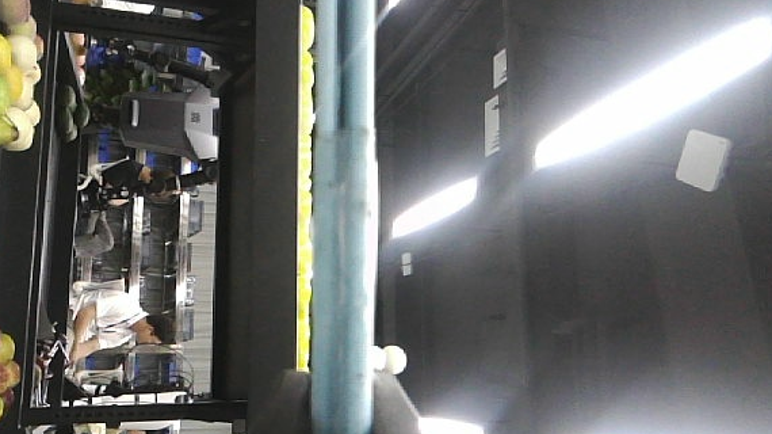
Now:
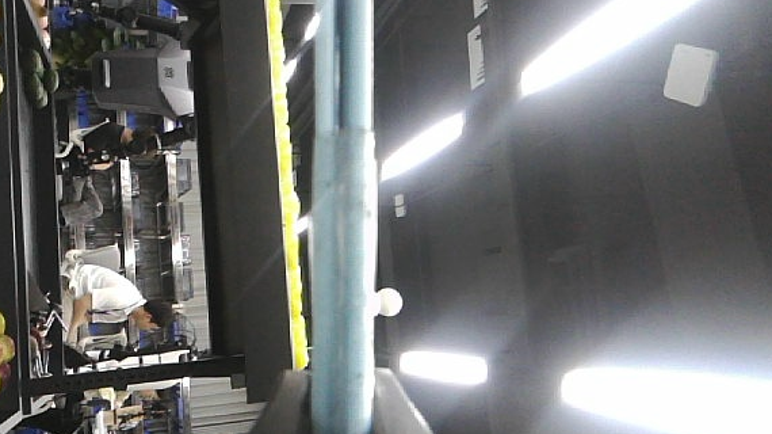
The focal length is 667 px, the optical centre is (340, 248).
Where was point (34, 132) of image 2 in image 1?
[60, 165]
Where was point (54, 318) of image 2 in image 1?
[58, 348]
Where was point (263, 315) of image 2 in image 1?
[269, 362]
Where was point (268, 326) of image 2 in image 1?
[274, 373]
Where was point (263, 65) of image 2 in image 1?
[291, 119]
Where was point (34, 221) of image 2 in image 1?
[49, 250]
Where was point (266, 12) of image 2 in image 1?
[298, 69]
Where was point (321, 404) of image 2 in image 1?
on the gripper
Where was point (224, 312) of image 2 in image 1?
[228, 356]
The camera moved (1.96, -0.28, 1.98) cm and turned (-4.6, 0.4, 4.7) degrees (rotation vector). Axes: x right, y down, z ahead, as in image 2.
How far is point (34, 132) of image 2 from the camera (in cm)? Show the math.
Match in image 1: (60, 165)
Lens distortion: small
With the camera's turn undone = (60, 165) rotated by (4.6, -0.4, -4.7) degrees = (43, 134)
Shift in x = 43 - 34 = 9 px, too small to triangulate
Depth ~ 237.5 cm
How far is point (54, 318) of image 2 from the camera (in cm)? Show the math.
Match in image 1: (58, 348)
Lens distortion: small
With the camera's turn undone = (58, 348) rotated by (4.6, -0.4, -4.7) degrees = (62, 317)
Shift in x = 62 - 54 = 8 px, too small to triangulate
Depth ~ 232.4 cm
